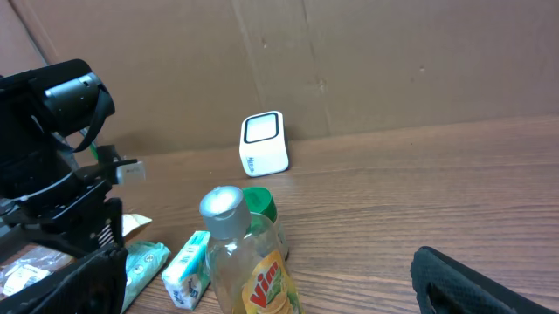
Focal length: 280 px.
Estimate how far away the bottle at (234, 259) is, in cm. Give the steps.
Physical size ≈ 5.3 cm
Edge pixels: (208, 268), (279, 244)
Size in the image = √((279 − 208)² + (268 − 244)²) = 75 px
Depth = focal length × physical size / size in the image = 280 × 5.3 / 75 = 19.8 cm
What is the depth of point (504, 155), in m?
0.410
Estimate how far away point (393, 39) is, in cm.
50.2
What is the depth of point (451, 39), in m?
0.472
